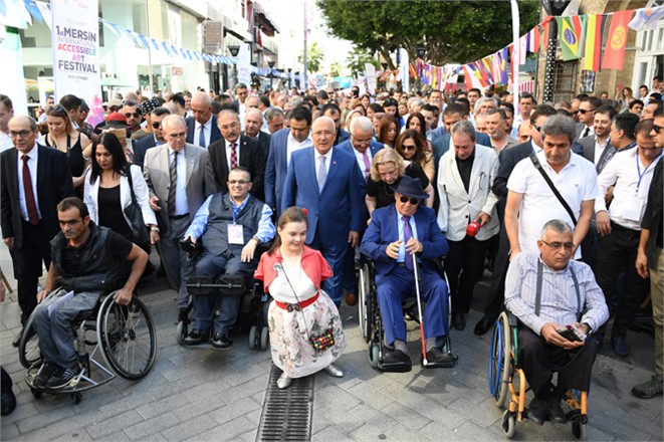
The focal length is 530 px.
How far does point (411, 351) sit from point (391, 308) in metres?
0.71

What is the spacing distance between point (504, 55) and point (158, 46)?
830cm

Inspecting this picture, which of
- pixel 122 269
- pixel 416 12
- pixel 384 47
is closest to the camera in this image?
pixel 122 269

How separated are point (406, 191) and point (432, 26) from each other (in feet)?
87.9

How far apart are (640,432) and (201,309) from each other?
328cm

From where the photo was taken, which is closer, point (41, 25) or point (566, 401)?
point (566, 401)

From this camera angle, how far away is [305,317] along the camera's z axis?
3941 mm

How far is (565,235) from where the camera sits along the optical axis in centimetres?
337

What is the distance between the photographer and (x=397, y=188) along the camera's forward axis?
4438mm

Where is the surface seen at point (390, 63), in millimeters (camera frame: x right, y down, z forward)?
(3731, -10066, 33812)

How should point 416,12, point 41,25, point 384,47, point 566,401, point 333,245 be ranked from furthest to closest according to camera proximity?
point 384,47, point 416,12, point 41,25, point 333,245, point 566,401

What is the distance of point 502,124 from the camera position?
5.74m

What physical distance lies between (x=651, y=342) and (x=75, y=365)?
486cm

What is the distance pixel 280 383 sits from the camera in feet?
13.1

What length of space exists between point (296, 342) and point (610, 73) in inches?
708

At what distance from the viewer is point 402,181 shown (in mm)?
4445

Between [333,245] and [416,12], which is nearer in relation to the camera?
[333,245]

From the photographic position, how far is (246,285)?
4.48 m

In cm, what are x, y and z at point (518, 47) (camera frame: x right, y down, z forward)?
(302, -280, 854)

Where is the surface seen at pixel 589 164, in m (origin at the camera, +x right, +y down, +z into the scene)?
(1.98, -0.44, 4.07)

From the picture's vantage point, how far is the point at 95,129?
7078 millimetres

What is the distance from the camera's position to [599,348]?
4.58 metres
